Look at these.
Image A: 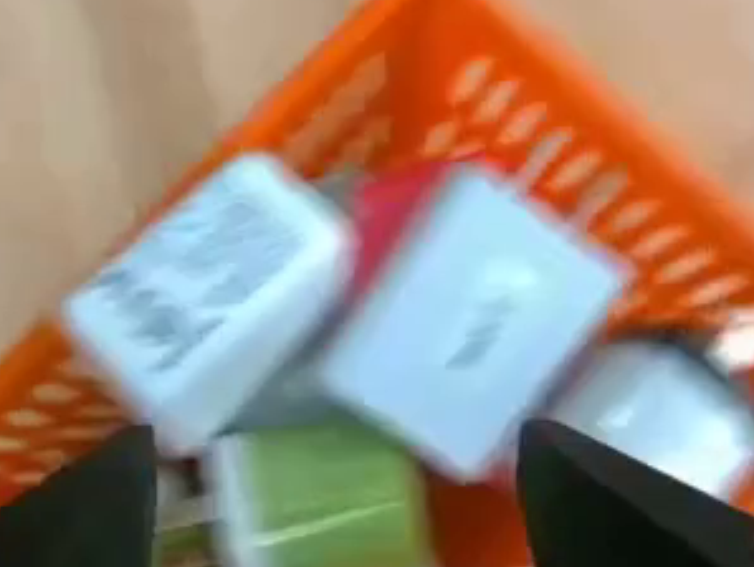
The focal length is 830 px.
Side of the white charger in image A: left.
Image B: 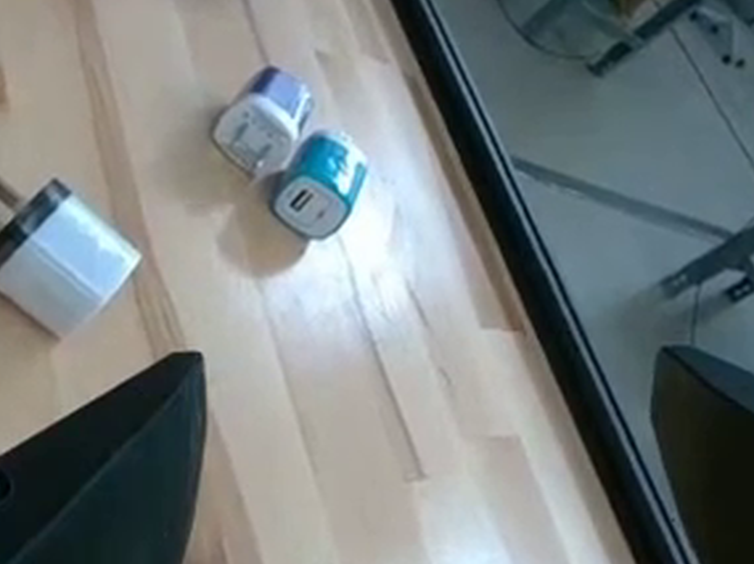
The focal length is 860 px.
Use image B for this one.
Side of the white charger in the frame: left.
